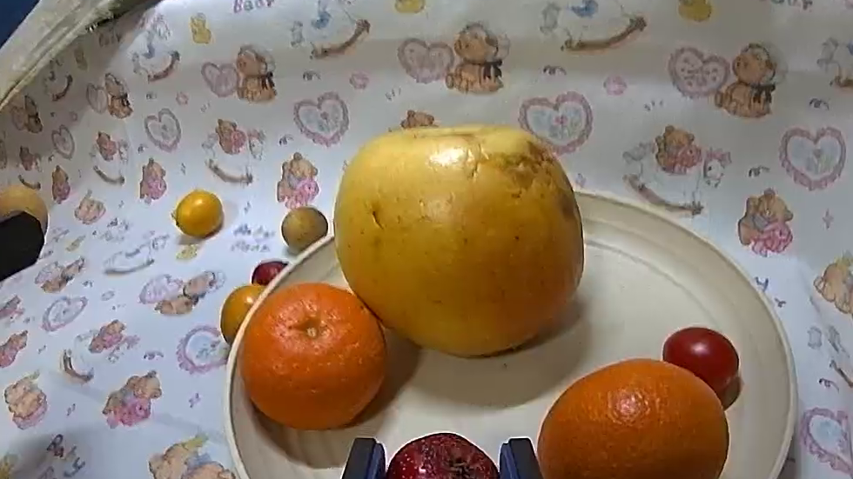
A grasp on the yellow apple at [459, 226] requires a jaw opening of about 8.3cm.
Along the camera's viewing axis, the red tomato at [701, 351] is 16.6cm out.
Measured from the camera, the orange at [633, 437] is 11.6cm away.
